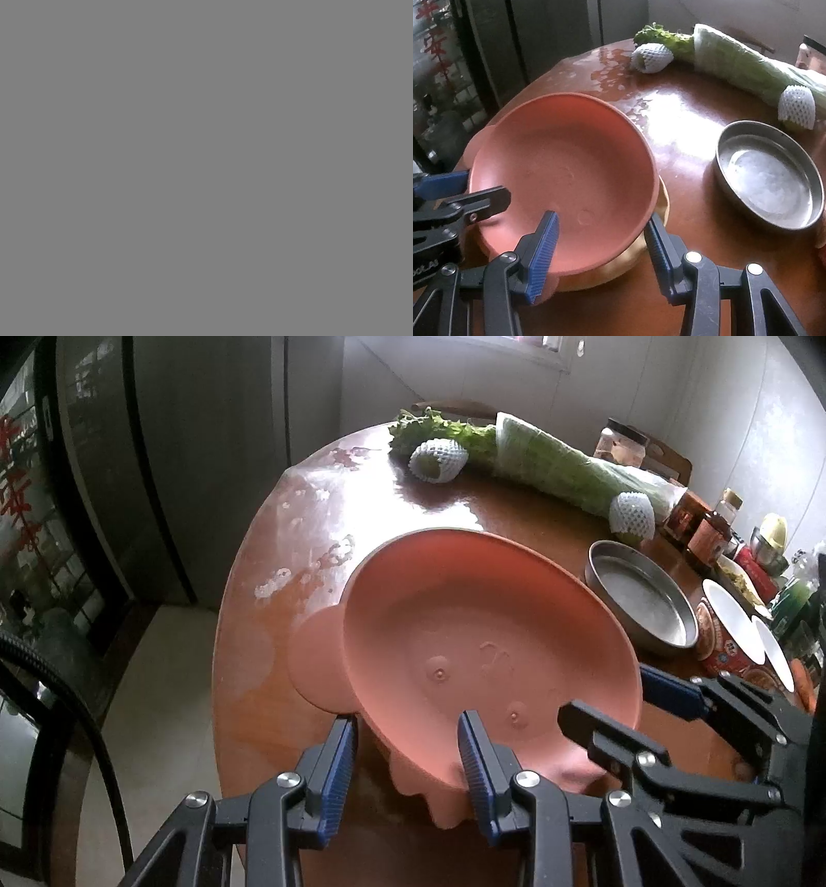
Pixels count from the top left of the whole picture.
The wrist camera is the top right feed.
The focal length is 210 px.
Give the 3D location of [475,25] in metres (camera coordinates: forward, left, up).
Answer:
(0.907, 0.903, 0.911)

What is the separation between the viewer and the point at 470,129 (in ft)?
4.50

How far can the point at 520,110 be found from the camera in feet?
0.56

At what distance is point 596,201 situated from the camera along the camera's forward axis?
15.6 cm

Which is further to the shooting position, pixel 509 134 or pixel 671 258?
pixel 509 134

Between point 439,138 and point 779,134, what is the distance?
4.909ft

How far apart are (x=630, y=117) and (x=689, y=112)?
3.07 inches

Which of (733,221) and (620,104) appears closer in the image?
(733,221)

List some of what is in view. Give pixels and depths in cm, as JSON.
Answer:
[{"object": "pink bowl", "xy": [566, 180], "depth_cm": 16.6}, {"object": "yellow plate", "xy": [628, 261], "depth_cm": 12.7}]

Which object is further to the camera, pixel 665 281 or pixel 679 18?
pixel 679 18

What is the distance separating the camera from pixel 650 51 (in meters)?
0.30

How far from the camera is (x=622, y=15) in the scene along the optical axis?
828 mm

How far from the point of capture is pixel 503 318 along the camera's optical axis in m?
0.05

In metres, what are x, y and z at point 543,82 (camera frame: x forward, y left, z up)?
(0.324, 0.127, 0.145)

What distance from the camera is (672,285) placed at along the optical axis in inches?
2.86

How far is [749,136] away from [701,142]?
64 millimetres

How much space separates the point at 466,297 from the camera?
0.06m

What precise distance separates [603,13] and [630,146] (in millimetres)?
827
